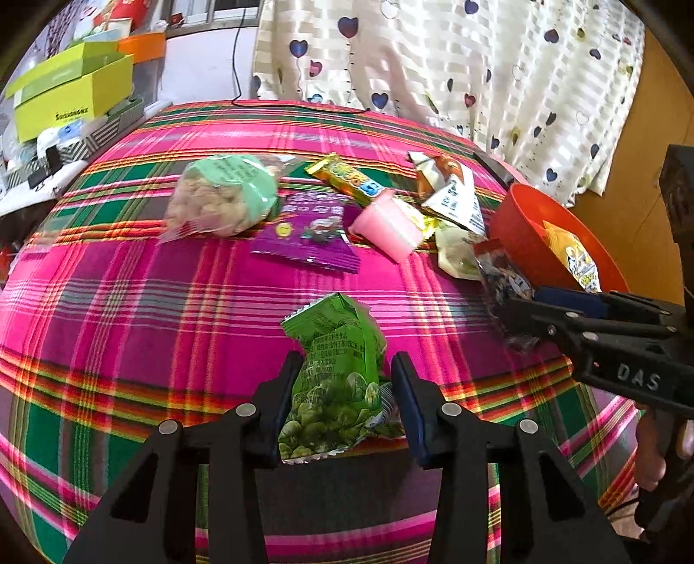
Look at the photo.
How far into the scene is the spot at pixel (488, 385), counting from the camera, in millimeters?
Looks like 142mm.

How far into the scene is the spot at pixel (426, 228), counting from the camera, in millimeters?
Looks like 200mm.

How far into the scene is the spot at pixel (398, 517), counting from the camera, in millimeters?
Looks like 88mm.

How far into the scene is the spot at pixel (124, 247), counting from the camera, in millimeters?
Looks like 147mm.

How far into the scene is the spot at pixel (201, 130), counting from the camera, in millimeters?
Looks like 295mm.

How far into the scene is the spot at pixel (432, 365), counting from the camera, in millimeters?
Looks like 144mm.

